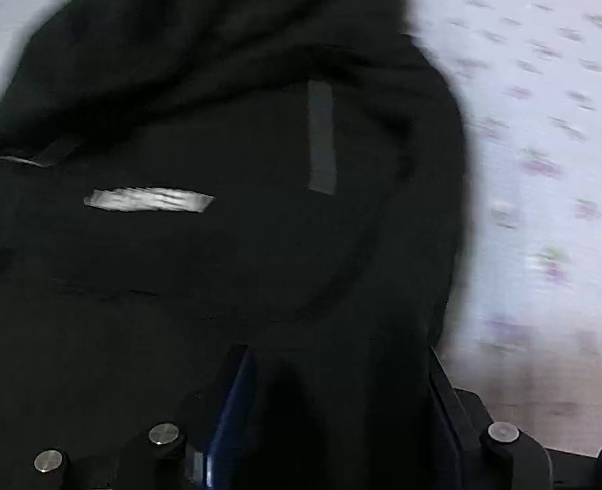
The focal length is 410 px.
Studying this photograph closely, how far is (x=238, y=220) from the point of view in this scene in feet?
0.575

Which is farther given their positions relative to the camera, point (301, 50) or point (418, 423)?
point (301, 50)

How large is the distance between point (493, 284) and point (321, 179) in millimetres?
83

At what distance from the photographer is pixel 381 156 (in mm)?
167

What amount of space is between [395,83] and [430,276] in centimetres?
9.4

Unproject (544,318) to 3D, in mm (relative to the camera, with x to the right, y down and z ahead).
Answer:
(93, 28, 135)

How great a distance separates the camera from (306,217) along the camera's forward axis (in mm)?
164

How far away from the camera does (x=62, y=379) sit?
0.578ft

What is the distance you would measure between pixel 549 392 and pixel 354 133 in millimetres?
135

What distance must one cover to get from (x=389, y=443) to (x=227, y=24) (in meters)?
0.219

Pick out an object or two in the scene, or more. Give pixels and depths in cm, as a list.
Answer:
- jacket (227,90): 20.7 cm
- white logo (147,200): 20.1 cm

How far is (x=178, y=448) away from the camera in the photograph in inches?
2.79

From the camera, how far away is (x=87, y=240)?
20.3cm

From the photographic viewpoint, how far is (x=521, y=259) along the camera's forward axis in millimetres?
148

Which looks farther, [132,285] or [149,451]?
[132,285]

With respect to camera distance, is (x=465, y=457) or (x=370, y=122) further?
(x=370, y=122)

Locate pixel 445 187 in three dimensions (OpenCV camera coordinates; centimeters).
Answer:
(5.3, -2.1, 14.3)

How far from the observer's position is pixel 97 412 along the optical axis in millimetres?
164
